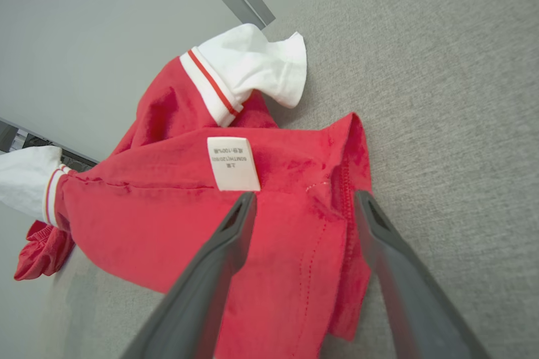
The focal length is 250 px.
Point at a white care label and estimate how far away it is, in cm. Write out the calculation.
Position in the image: (233, 164)
Endpoints: (212, 169), (253, 159)
Span in the image = √((253 − 212)² + (169 − 159)²) = 42 px
True span ≈ 2.5 cm
Depth = focal length × true span ÷ span in the image = 250 × 2.5 ÷ 42 = 14.9 cm
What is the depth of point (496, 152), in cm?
10.2
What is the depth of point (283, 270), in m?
0.121
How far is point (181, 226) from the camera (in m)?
0.162
